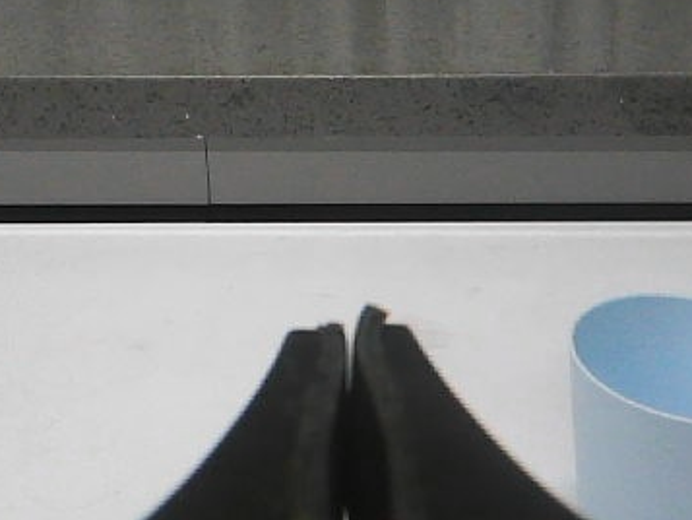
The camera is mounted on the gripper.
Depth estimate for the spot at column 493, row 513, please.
79mm

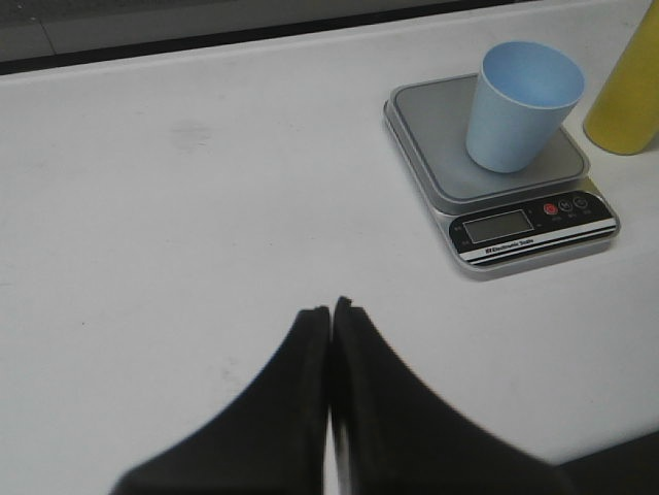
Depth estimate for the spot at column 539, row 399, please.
353mm

